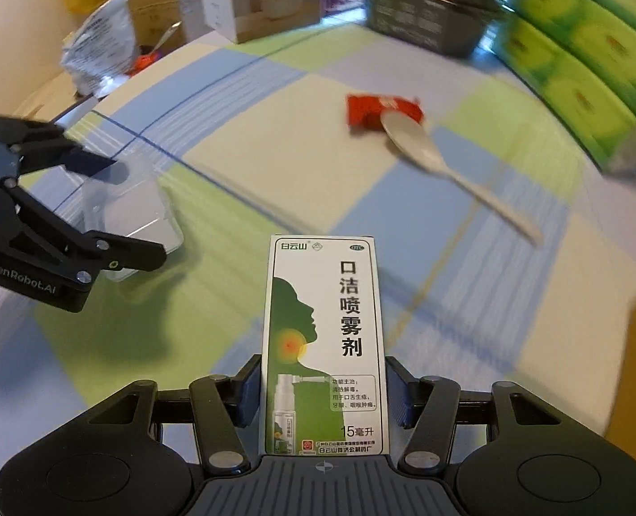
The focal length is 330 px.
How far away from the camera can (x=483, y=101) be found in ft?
1.003

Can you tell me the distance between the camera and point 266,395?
121 millimetres

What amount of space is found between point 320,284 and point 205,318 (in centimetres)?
7.8

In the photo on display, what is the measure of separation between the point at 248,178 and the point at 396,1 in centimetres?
31.2

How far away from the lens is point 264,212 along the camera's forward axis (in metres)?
0.224

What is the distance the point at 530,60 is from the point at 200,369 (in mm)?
484

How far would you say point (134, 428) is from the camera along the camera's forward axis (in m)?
0.059

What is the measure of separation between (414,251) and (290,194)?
9.2 cm

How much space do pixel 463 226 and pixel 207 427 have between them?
8.13 inches

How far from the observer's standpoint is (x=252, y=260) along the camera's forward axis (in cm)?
20.5

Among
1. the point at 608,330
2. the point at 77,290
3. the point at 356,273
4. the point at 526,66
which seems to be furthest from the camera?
the point at 526,66

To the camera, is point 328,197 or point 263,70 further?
point 263,70

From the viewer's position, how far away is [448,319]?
0.185 metres

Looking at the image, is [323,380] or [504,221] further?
[504,221]

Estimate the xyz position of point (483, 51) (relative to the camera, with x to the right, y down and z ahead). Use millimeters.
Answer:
(240, -311, 385)

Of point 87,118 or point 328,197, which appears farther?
point 87,118

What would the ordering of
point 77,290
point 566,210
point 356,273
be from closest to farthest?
point 77,290, point 356,273, point 566,210

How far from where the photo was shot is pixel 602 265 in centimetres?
20.3

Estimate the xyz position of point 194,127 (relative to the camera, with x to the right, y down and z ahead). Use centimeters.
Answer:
(-11.1, -11.9, 27.4)

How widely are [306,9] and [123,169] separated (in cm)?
34.0

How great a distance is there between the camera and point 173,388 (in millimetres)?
162

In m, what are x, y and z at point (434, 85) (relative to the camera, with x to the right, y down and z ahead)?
(0.124, -0.188, 0.314)

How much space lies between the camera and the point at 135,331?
0.180 m
